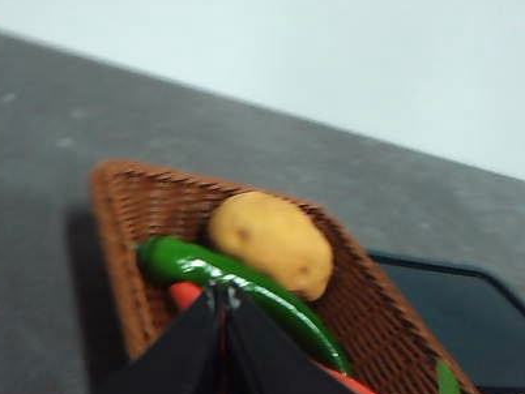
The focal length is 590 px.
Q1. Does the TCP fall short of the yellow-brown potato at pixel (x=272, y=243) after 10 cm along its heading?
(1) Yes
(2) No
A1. 1

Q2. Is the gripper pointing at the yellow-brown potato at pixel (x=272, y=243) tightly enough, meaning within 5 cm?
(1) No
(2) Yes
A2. 1

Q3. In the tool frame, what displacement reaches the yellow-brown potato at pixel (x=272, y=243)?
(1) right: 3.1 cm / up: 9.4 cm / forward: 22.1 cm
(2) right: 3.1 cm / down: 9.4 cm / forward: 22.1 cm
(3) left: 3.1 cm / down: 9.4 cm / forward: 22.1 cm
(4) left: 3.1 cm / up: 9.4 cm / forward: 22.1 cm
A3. 2

